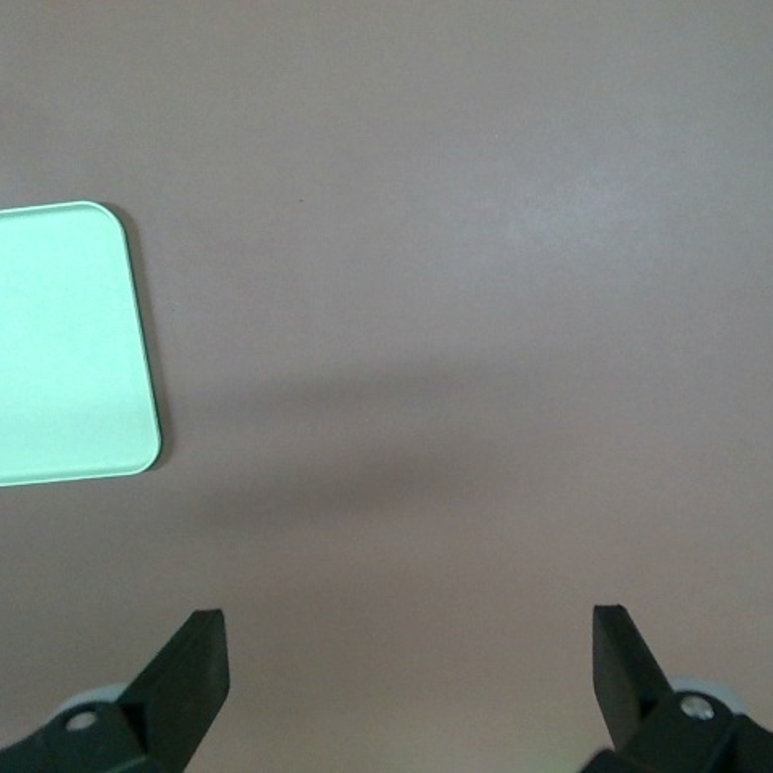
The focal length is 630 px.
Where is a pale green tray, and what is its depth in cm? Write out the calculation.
Position in the image: (41, 379)
Opposite edges: (22, 210), (48, 479)
Apparent size = sqrt((48 - 22)**2 + (479 - 210)**2) = 270 px
Physical size ~ 26.5 cm
Depth = focal length * physical size / apparent size = 630 * 26.5 / 270 = 61.8 cm
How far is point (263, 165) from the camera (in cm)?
57.7
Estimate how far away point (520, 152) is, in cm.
56.9
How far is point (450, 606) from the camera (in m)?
0.642
